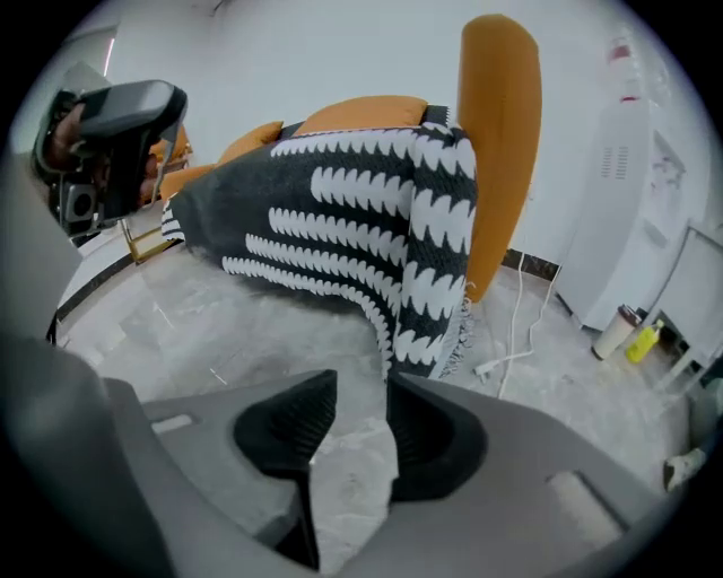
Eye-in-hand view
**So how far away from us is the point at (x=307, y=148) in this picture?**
Around 18.9 cm.

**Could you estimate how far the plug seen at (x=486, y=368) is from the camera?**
Around 28.6 cm.

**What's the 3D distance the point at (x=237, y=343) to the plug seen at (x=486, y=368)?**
Around 52.8 cm.

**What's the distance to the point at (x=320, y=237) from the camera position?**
Around 25.4 cm.

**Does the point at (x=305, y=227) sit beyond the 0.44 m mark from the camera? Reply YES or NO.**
NO.

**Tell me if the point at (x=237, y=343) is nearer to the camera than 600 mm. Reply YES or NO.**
YES.

